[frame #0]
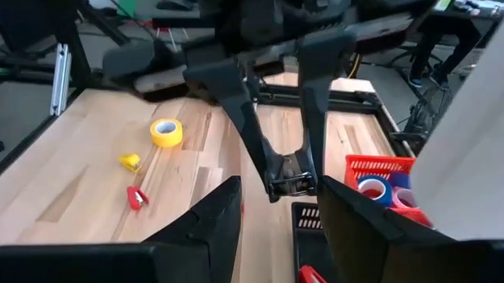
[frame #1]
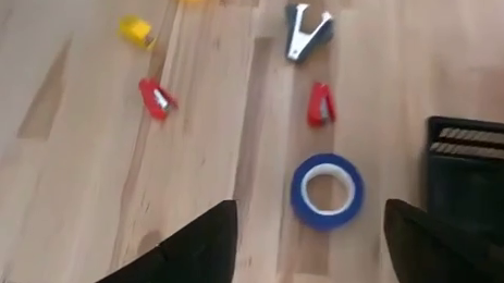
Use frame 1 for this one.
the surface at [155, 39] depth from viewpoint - 38.4 cm.
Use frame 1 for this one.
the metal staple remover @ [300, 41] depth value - 35.1 cm.
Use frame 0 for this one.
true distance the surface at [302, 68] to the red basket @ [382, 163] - 39.7 cm.
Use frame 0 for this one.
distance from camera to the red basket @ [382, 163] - 46.7 cm.
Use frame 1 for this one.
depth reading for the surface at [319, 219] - 28.1 cm.
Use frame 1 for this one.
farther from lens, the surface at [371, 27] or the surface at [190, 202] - The surface at [371, 27].
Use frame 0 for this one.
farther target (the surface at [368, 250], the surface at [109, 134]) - The surface at [109, 134].
